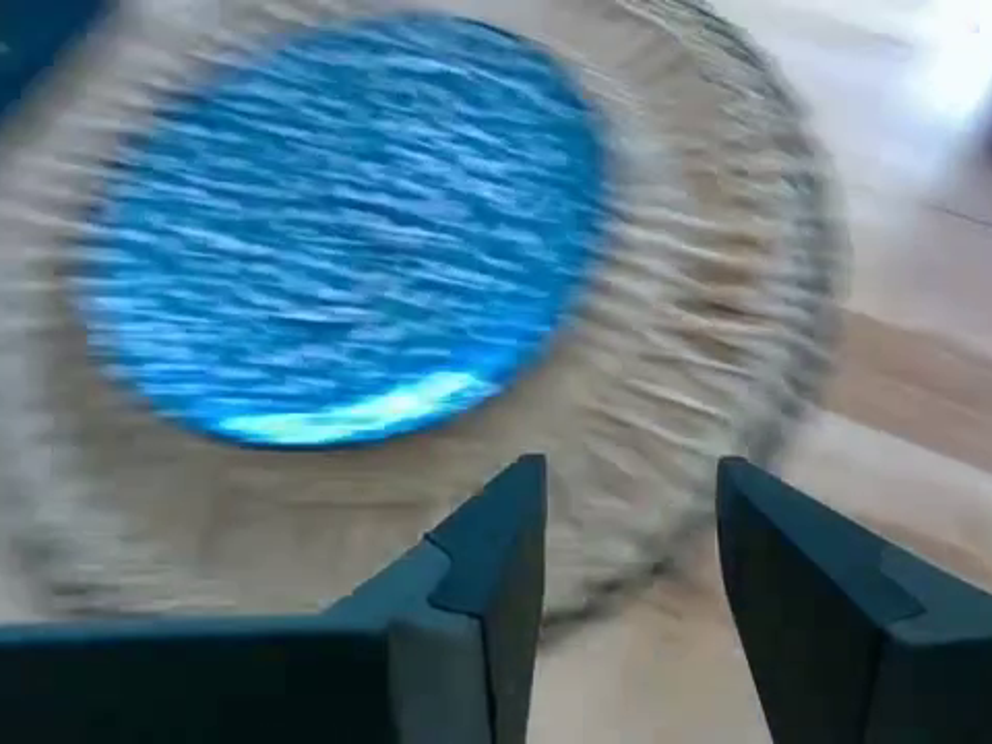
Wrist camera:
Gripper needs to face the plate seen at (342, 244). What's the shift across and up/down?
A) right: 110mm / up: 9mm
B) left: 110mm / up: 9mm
B) left: 110mm / up: 9mm
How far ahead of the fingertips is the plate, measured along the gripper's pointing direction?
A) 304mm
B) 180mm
B) 180mm
